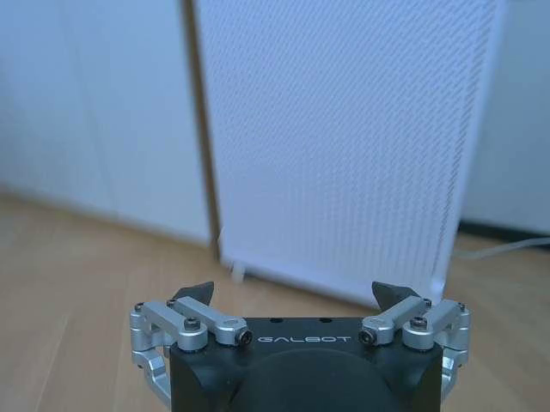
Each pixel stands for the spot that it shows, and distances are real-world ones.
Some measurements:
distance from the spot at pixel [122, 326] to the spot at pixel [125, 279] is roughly 17.4 cm
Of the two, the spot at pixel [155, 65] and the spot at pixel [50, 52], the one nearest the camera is the spot at pixel [155, 65].
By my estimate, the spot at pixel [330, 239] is 71.8 cm from the camera.
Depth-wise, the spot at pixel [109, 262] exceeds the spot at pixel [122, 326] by 21.8 cm.
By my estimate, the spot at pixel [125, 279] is 84.9 cm from the camera.
